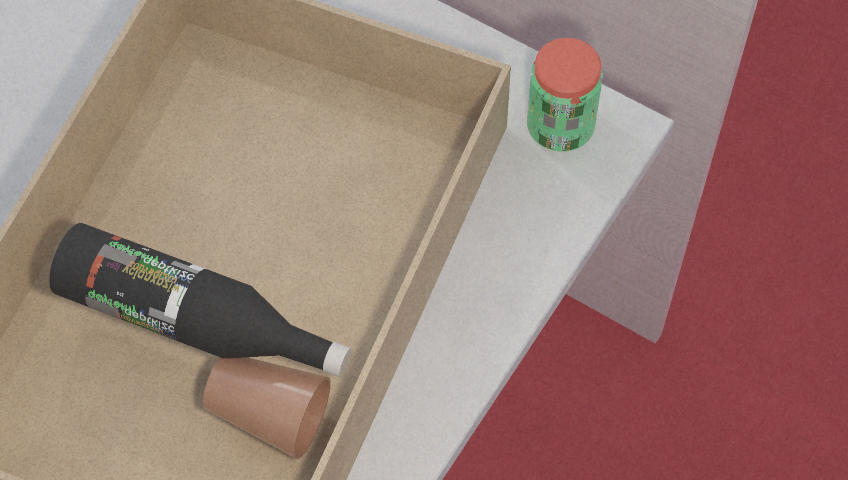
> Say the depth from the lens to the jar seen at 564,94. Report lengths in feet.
5.4
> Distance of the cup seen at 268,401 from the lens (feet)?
5.0
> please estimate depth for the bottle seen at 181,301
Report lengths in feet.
5.0
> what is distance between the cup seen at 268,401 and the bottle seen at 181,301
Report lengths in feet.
0.4
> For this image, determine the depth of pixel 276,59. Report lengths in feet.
6.0
